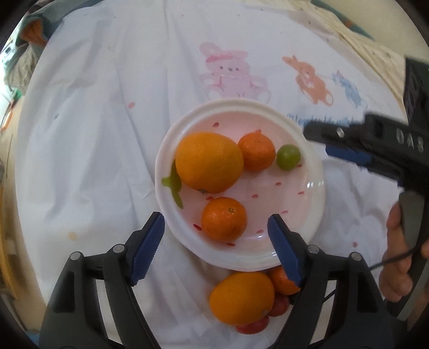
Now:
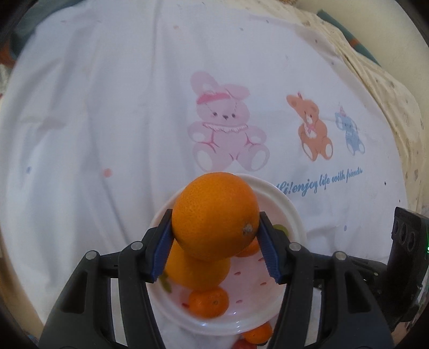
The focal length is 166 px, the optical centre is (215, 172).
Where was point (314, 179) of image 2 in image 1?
[318, 117]
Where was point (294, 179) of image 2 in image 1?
[298, 114]
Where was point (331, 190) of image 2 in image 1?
hidden
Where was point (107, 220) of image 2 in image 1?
[127, 137]
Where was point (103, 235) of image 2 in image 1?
[121, 150]
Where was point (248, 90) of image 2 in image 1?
[248, 53]
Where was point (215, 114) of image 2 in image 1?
[221, 68]
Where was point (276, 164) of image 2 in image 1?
[279, 101]
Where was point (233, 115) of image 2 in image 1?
[237, 69]
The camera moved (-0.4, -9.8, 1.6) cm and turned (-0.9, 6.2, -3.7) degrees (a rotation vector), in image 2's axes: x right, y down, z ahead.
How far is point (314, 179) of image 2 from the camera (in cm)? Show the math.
In image 1: (318, 117)
Lens distortion: too large to triangulate
Estimated depth ≈ 23.3 cm
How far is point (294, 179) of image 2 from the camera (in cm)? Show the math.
In image 1: (298, 114)
Lens distortion: too large to triangulate
Estimated depth ≈ 22.3 cm
